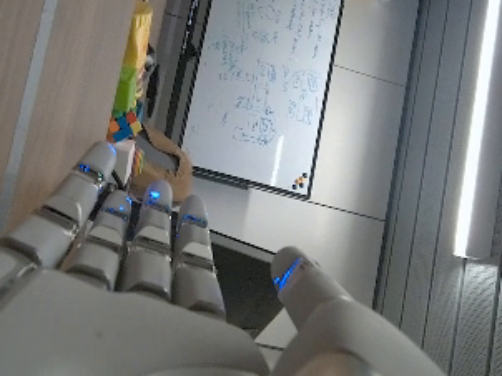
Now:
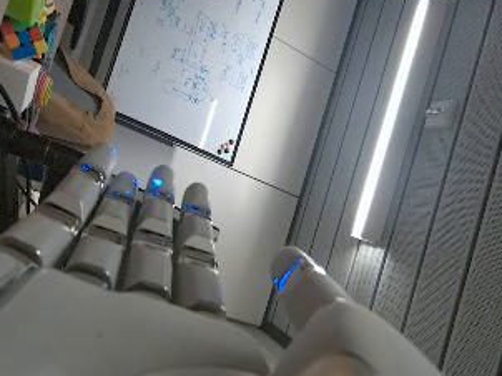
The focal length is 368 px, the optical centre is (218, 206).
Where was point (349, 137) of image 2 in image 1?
[433, 149]
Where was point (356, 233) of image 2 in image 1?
[459, 251]
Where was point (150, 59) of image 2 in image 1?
[217, 112]
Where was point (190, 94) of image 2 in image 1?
[258, 136]
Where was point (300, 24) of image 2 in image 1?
[359, 47]
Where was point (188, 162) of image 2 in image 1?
[264, 201]
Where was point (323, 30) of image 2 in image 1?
[385, 48]
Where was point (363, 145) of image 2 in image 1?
[450, 155]
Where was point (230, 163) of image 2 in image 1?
[306, 197]
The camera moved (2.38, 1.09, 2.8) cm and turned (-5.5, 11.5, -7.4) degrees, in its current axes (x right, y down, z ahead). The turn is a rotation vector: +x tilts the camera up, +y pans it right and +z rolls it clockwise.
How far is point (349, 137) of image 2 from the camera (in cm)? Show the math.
Match in image 1: (433, 149)
Lens distortion: small
Without the rotation = (433, 149) rotated by (5.5, -11.5, 7.4) degrees = (353, 141)
Parallax in x = 353 - 349 = 4 px, too small to triangulate
Estimated depth ~ 226.5 cm
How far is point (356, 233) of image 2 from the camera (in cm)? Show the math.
Match in image 1: (459, 251)
Lens distortion: small
Without the rotation = (459, 251) rotated by (5.5, -11.5, 7.4) degrees = (358, 236)
Parallax in y = 236 - 233 = 3 px, too small to triangulate
Estimated depth ~ 183.5 cm
